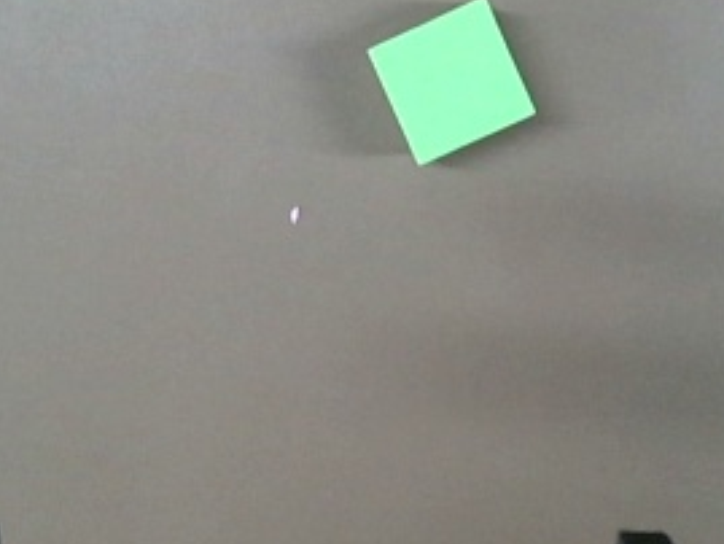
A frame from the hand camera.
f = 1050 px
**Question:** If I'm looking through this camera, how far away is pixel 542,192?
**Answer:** 22.0 in

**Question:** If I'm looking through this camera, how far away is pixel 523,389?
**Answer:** 22.8 in

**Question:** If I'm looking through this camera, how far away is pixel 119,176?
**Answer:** 22.0 in

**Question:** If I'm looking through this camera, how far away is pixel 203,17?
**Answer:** 21.3 in

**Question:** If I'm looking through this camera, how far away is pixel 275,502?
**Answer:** 23.4 in

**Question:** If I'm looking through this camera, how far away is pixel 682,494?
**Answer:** 23.3 in

